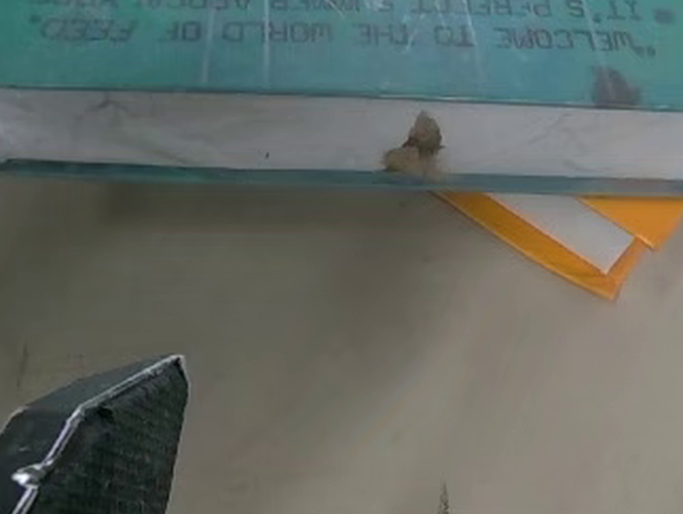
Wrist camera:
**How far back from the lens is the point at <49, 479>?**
6.9 centimeters from the camera.

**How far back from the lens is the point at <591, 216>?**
19.2 centimeters or so.

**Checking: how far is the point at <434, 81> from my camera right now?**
Somewhere near 16.7 centimeters.

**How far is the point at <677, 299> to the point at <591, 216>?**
Estimated: 3.0 centimeters.

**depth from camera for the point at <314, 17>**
Approximately 17.2 centimeters.

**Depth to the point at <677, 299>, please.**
That's 19.5 centimeters.

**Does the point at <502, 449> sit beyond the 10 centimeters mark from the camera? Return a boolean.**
True

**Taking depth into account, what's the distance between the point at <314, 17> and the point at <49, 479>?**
Close to 12.4 centimeters.

